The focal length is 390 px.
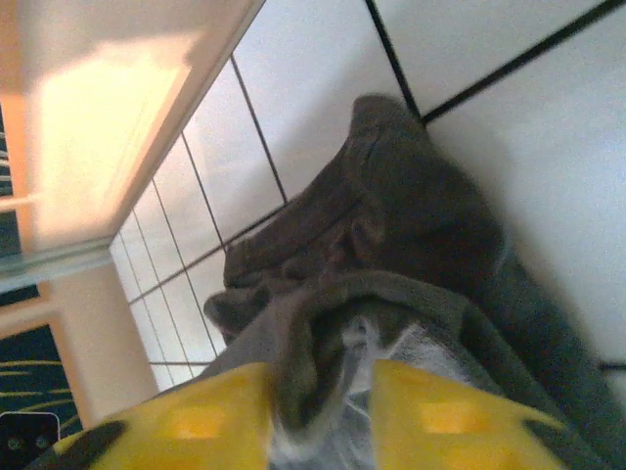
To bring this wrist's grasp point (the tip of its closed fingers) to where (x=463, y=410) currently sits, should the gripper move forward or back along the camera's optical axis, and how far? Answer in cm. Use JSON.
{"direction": "back", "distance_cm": 2.4}

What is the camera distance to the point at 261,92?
0.219 meters

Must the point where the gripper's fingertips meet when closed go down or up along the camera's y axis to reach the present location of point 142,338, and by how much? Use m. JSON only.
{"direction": "down", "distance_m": 0.123}

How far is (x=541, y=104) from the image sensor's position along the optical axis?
117 mm

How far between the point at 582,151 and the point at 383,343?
8.1 cm

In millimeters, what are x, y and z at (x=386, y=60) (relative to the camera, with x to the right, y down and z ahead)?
(30, -71, 153)

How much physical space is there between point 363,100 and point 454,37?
0.042 m

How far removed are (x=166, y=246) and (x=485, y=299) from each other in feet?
1.153

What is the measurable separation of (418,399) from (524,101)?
10.0cm

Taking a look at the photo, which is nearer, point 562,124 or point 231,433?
point 231,433

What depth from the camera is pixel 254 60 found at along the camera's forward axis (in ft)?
0.708

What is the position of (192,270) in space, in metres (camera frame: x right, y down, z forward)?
(-0.115, 0.030, 0.370)

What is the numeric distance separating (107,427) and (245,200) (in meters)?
0.209

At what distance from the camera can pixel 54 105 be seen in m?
0.254

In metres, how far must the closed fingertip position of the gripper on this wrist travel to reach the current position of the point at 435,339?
0.039

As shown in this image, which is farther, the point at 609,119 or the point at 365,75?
the point at 365,75

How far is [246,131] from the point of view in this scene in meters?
0.240

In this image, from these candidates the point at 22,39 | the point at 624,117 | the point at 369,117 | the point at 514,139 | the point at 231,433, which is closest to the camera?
the point at 231,433

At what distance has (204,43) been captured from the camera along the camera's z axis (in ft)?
0.762

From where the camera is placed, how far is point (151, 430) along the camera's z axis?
62 millimetres

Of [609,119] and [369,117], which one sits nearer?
[609,119]

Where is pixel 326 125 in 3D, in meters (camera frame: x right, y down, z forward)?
(0.007, -0.055, 0.187)

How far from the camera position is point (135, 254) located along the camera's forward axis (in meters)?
0.512

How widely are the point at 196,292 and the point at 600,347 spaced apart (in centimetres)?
33.0

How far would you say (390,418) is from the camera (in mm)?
68

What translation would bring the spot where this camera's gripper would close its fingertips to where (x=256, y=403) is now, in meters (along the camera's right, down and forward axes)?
(-0.013, -0.003, -0.020)

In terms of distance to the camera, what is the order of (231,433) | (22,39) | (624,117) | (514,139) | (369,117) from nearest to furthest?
(231,433) → (624,117) → (514,139) → (369,117) → (22,39)
